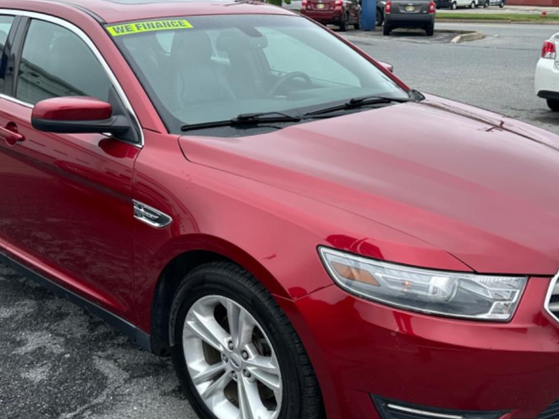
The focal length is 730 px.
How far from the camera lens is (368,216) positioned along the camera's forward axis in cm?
233

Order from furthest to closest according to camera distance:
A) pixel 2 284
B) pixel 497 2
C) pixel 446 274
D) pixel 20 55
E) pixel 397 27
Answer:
pixel 497 2
pixel 397 27
pixel 2 284
pixel 20 55
pixel 446 274

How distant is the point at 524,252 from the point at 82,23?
221 centimetres

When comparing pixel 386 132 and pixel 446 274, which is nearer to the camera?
pixel 446 274

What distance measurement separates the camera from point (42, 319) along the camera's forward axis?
12.8 ft

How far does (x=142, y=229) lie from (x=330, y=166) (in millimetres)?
785

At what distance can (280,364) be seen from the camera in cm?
245

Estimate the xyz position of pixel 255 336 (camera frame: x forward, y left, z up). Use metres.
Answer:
(2.62, 0.09, -0.46)

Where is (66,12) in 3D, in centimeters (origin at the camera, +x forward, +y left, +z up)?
(349, 99, 92)

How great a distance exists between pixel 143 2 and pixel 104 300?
149cm

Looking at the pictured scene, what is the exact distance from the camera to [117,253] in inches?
119

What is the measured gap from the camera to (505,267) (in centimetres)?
220

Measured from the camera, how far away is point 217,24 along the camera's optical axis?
141 inches

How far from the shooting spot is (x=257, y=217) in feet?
8.03

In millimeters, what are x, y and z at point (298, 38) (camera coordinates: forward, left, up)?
(3914, -100, 907)

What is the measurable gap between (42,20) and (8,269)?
1.73 m

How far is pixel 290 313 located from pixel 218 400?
700mm

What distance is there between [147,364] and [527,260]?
1.95 meters

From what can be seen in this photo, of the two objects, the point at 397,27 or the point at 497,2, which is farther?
the point at 497,2

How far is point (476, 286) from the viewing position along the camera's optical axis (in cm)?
218

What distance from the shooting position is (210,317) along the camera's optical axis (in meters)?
2.74

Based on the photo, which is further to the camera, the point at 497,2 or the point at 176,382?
the point at 497,2

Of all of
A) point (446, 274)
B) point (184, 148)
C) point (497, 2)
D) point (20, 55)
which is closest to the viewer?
point (446, 274)
